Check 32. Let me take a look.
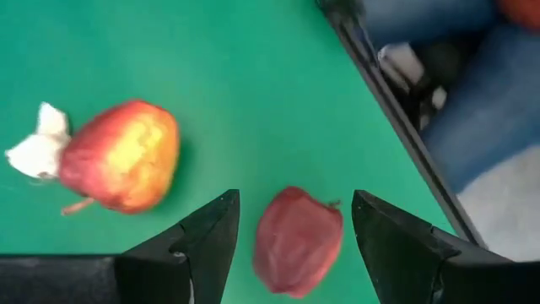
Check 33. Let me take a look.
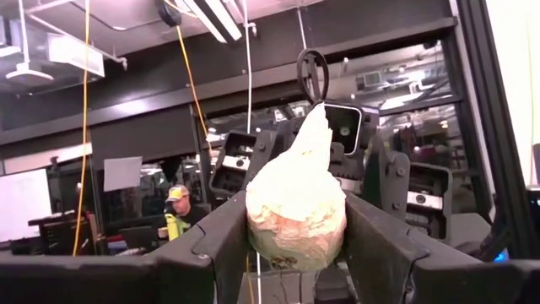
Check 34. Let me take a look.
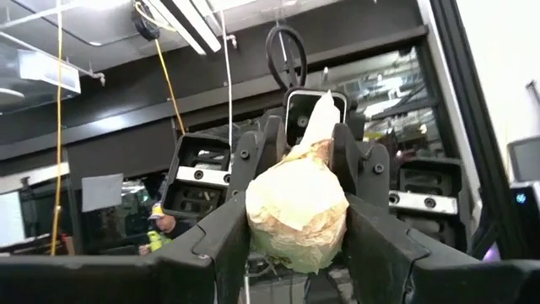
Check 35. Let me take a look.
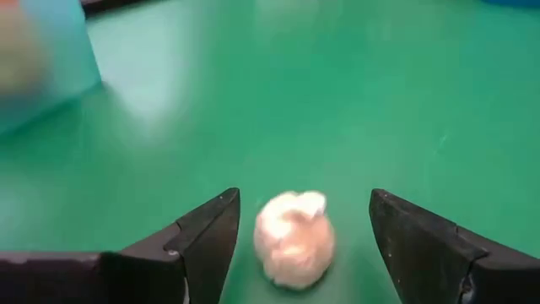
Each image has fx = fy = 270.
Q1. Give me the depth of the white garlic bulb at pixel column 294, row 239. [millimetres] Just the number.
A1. 102

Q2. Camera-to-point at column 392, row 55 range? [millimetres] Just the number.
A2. 267

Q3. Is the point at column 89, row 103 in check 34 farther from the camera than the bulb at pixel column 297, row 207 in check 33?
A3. yes

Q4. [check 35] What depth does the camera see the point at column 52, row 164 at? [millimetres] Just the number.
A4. 164

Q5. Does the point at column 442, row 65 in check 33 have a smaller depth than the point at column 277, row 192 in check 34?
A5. no

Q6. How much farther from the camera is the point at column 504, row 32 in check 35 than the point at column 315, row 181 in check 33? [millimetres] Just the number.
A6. 220

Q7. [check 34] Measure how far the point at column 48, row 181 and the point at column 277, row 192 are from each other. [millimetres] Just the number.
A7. 4304

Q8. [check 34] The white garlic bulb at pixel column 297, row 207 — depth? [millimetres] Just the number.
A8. 88

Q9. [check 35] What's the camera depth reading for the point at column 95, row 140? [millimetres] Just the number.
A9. 180

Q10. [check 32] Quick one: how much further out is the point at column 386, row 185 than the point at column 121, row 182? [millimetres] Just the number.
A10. 82

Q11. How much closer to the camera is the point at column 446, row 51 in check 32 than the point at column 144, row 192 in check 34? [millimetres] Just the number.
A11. 2864

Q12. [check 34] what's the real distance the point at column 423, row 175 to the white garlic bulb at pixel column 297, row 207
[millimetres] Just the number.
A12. 119

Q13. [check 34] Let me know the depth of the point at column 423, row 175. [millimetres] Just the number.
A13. 170

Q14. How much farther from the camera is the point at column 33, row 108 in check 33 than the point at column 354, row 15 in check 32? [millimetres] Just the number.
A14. 3430

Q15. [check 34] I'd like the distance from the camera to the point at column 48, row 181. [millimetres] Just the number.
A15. 3361

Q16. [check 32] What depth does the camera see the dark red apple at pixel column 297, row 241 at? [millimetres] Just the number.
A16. 189

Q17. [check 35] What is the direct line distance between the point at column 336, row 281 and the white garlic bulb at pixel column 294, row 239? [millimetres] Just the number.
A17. 30

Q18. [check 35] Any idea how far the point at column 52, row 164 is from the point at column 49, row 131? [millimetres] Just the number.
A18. 38

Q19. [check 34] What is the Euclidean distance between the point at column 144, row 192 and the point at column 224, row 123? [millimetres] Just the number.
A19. 1351

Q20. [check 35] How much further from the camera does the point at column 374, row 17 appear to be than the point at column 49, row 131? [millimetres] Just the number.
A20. 163

